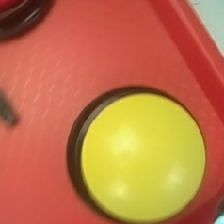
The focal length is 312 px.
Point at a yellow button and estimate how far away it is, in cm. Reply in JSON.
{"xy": [141, 158], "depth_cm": 16.7}
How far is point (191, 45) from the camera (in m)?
0.20
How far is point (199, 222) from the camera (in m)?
0.20
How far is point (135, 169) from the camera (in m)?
0.17
